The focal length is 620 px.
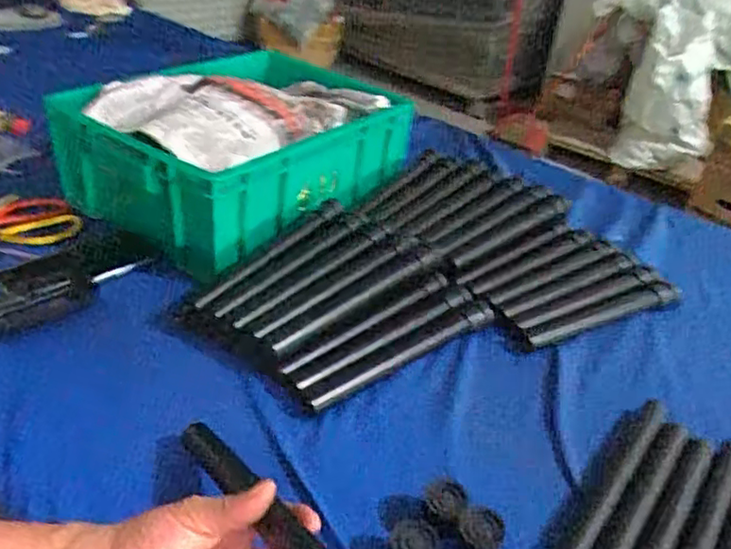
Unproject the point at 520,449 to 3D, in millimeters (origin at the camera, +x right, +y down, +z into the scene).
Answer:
(137, 154, 545)

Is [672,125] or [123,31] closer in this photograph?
[123,31]

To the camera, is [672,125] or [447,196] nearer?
[447,196]

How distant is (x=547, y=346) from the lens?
68.5 cm

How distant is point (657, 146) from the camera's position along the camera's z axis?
247.6 centimetres

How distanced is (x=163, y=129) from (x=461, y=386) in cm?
42.5

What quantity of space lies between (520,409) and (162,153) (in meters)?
0.44

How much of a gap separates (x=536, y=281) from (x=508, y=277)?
0.116 feet

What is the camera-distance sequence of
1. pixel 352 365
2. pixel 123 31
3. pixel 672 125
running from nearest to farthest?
pixel 352 365, pixel 123 31, pixel 672 125

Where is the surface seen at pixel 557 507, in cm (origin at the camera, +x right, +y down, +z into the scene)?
(15.6, 19.0, 50.1)

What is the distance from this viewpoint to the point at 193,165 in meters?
0.64

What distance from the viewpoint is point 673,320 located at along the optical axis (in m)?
0.74

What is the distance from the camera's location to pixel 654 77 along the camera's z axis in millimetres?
2415

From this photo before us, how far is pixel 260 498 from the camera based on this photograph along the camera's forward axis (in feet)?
1.31

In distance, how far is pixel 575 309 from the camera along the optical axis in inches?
28.80

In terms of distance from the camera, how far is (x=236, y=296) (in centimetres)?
63.2

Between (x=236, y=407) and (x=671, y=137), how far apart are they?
92.81 inches

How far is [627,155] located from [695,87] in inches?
14.86

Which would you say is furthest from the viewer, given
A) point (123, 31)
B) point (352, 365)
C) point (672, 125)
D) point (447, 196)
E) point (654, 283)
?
point (672, 125)

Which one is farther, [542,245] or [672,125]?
[672,125]

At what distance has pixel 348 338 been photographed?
642 millimetres

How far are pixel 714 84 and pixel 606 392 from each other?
2.34 meters

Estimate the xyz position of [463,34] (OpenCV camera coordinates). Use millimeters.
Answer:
(426, -1041, 2698)
